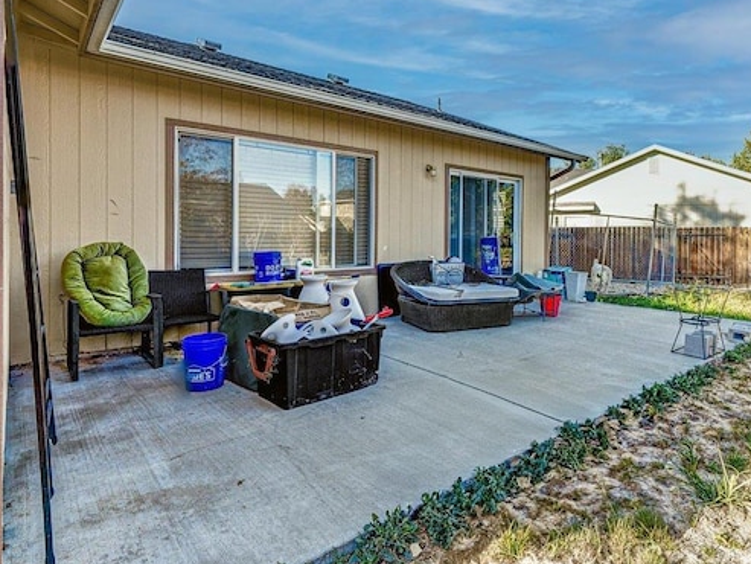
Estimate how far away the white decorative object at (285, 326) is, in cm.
349.4
